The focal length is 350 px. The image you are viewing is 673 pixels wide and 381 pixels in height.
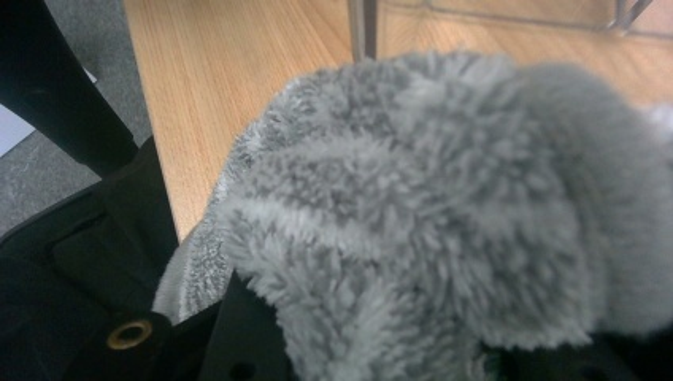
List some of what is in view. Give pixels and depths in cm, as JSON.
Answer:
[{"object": "grey fluffy cloth", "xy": [443, 215], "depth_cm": 6.3}]

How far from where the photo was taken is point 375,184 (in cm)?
6.7

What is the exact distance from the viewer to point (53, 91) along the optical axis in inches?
10.87

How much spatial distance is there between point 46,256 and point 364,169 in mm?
269

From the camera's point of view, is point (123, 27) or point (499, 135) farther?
point (123, 27)

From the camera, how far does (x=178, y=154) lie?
147mm

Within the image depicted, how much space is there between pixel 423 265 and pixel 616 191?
0.04 meters

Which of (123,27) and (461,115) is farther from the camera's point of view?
(123,27)

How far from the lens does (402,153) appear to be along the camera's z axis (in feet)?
0.22

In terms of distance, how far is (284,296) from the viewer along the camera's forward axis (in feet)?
0.22

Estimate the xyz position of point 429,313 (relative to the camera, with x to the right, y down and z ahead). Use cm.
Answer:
(1.6, 2.2, 6.1)

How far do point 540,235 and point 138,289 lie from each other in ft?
0.75

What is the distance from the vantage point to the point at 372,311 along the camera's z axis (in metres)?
0.06

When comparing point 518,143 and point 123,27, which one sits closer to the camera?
point 518,143

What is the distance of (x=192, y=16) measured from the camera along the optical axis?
0.17 metres

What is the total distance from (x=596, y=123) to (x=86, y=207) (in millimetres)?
314

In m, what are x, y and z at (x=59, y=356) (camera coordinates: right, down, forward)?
(-0.139, 0.084, 0.172)

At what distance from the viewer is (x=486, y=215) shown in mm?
62
